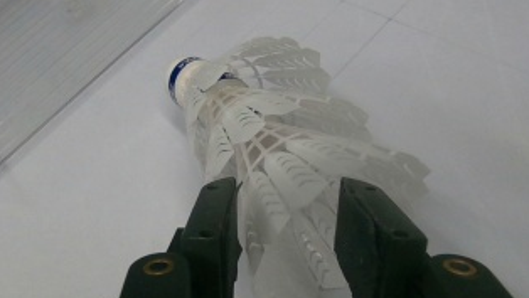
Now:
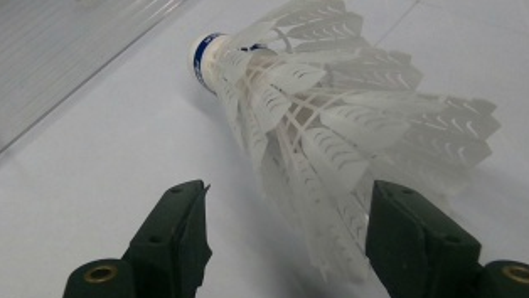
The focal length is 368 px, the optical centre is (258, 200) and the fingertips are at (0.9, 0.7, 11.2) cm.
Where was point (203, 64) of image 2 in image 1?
[176, 89]
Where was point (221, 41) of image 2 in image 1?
[193, 67]
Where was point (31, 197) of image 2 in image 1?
[25, 211]
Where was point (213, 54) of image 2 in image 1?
[185, 80]
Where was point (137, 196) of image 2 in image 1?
[119, 212]
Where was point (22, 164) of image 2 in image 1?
[17, 178]
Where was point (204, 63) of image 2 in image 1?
[178, 87]
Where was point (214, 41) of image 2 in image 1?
[187, 66]
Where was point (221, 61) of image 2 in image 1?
[192, 88]
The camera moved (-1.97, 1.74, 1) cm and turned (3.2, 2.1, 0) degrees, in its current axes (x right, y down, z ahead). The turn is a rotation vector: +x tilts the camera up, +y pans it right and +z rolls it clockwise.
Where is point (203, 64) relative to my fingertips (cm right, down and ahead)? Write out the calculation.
Match in image 1: (176, 89)
Lens distortion: small
Without the rotation = (176, 89) rotated by (-3.2, -2.1, 0) degrees = (163, 110)
Disparity in y = 110 - 64 = 46 px
Pixels from centre = 110 - 200 = -90 px
Depth = (focal length × move down - pixels from centre × move ahead) / disparity = (368 × 1.74 - (-90) × 1) / 46 = (640.32 - (-90)) / 46 = 730.32 / 46 = 15.9 cm
Right of the camera = (x - centre x) × depth / focal length = (203 - 258) × 15.9 / 368 = -2.4 cm
Down from the camera = (y - centre y) × depth / focal length = (64 - 200) × 15.9 / 368 = -5.9 cm
From the fingertips = (right, down, depth) - fingertips = (-2.4, -5.9, 15.9) - (0.9, 0.7, 11.2) = (-3.3, -6.6, 4.7) cm
If I closed now, would that point be between the fingertips? no
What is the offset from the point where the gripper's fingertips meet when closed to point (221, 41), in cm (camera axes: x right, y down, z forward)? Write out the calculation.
Match in image 1: (193, 67)
Lens distortion: small
Without the rotation = (193, 67) rotated by (-3.2, -2.1, 0) degrees = (180, 89)
Disparity in y = 89 - 41 = 48 px
Pixels from centre = 89 - 200 = -111 px
Depth = (focal length × move down - pixels from centre × move ahead) / disparity = (368 × 1.74 - (-111) × 1) / 48 = (640.32 - (-111)) / 48 = 751.32 / 48 = 15.7 cm
Right of the camera = (x - centre x) × depth / focal length = (221 - 258) × 15.7 / 368 = -1.6 cm
Down from the camera = (y - centre y) × depth / focal length = (41 - 200) × 15.7 / 368 = -6.8 cm
From the fingertips = (right, down, depth) - fingertips = (-1.6, -6.8, 15.7) - (0.9, 0.7, 11.2) = (-2.5, -7.5, 4.5) cm
If I closed now, would that point be between the fingertips? no
